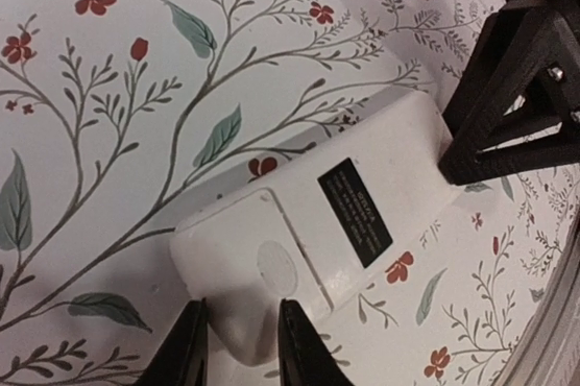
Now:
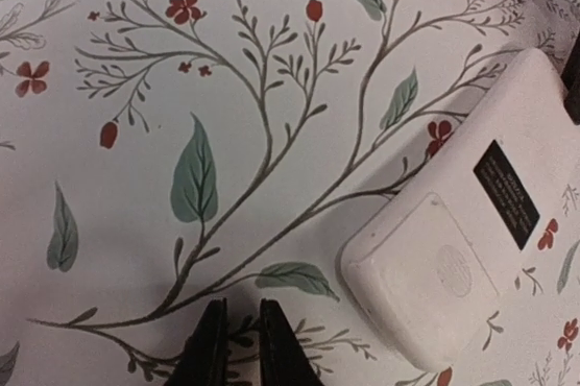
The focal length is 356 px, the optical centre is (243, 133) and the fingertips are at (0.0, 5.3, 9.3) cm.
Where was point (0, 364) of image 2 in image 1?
out of view
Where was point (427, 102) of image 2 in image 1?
[250, 139]
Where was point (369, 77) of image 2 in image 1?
[187, 115]
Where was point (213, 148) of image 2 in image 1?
[29, 182]
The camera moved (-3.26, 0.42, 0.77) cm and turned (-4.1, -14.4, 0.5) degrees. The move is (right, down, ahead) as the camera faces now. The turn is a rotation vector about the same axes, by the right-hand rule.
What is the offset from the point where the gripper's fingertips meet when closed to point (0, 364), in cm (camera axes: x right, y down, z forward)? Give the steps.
Same point in image 1: out of view, so can't triangulate
Estimated depth: about 8.3 cm
Right of the camera: about -8.2 cm
Down from the camera: about 7.8 cm
Offset = (right, down, depth) - fingertips = (-8.2, 7.8, 8.3) - (0.0, 5.3, 9.3) = (-8.2, 2.5, -1.0) cm
Is that point where the fingertips would close? no
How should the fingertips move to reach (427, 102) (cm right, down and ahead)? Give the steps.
Same point in image 1: (250, 139)
Lens distortion: too large to triangulate
Estimated depth: about 11.9 cm
Right of the camera: about 6.8 cm
Down from the camera: about -1.1 cm
Offset = (right, down, depth) - fingertips = (6.8, -1.1, 11.9) - (0.0, 5.3, 9.3) = (6.8, -6.4, 2.6) cm
Is that point where the fingertips would close? no
